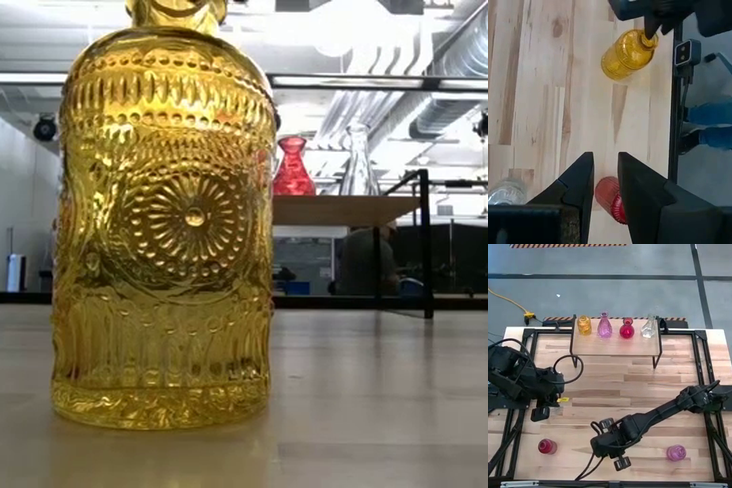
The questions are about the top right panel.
[request] From the camera's point of view, how much farther is pixel column 685, row 188 than the yellow vase seen at column 627, row 55, in centimeters?
[reply] 111.4cm
[request] Tell me by how much pixel column 730, row 138 is farther from the camera than pixel column 629, row 209. (in centimeters)
[reply] 109.2cm
[request] Pixel column 629, row 209 and the yellow vase seen at column 627, row 55: distance, in centimeters?
[reply] 29.9cm
